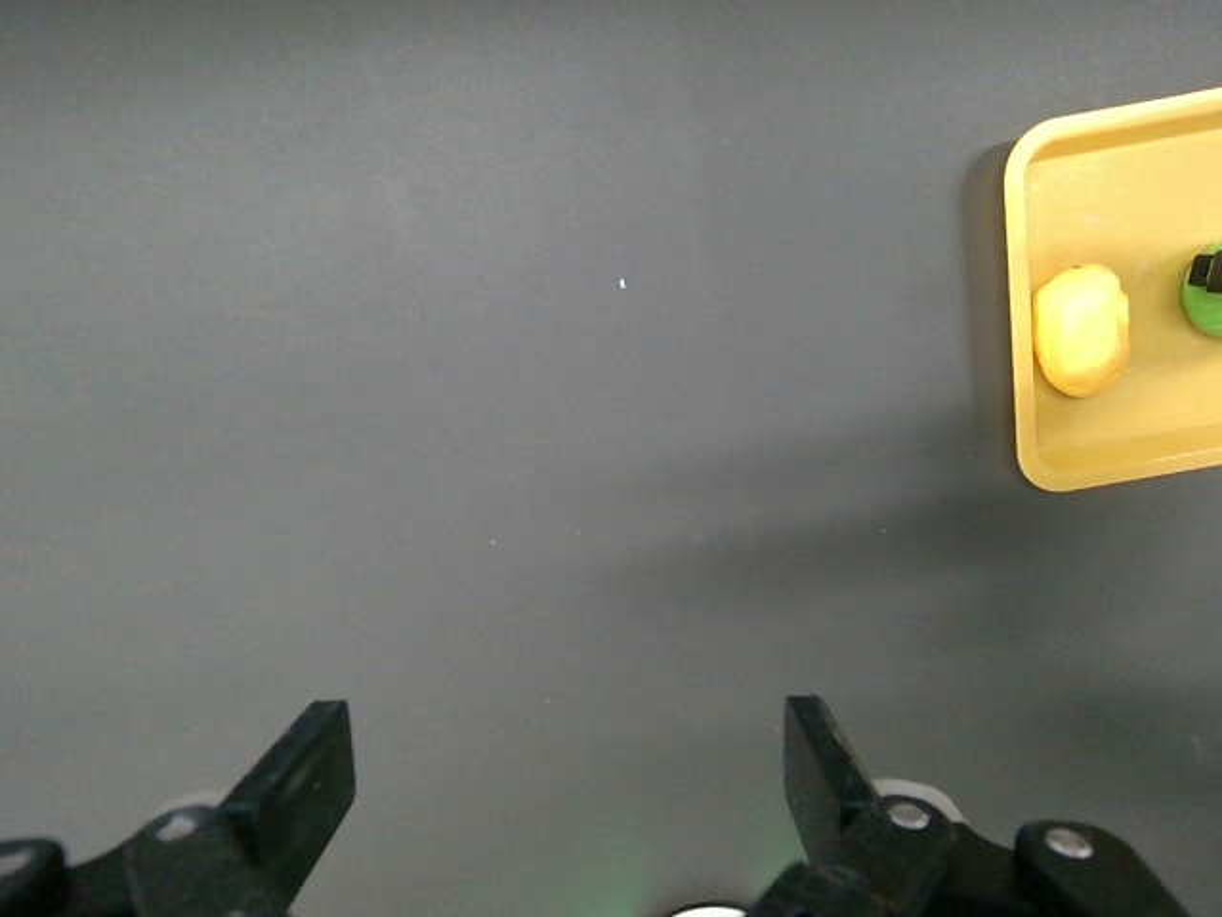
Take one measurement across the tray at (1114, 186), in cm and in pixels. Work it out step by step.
Physical size ≈ 26.1 cm
Opposite edges: (1113, 109), (1113, 482)
Size in pixels = 482 − 109 = 373 px
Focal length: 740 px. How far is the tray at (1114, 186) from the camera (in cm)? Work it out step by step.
Distance from the camera = focal length × physical size ÷ size in pixels = 740 × 26.1 ÷ 373 = 51.8 cm
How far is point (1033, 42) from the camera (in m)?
0.508
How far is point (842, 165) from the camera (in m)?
0.523
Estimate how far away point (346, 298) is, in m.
0.537
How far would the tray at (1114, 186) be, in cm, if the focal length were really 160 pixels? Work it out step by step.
Distance from the camera = focal length × physical size ÷ size in pixels = 160 × 26.1 ÷ 373 = 11.2 cm
